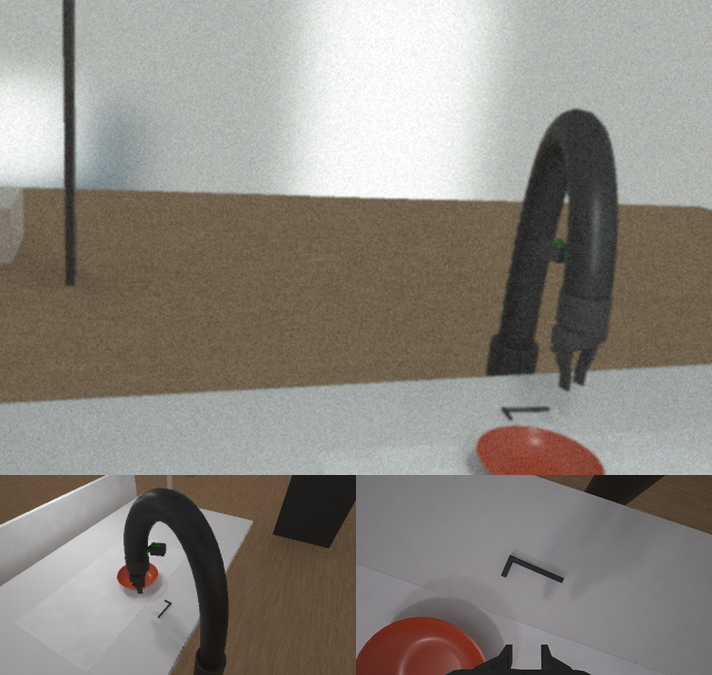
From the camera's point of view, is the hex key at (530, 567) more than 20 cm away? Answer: yes
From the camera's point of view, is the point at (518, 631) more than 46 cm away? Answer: no
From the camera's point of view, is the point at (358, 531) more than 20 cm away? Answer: yes
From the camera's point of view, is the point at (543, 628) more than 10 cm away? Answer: yes
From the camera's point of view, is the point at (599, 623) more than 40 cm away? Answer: no
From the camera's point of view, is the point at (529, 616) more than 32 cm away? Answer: no
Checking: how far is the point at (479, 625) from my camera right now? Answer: Its depth is about 24.6 cm.
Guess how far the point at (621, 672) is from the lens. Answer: Depth: 24.8 cm.
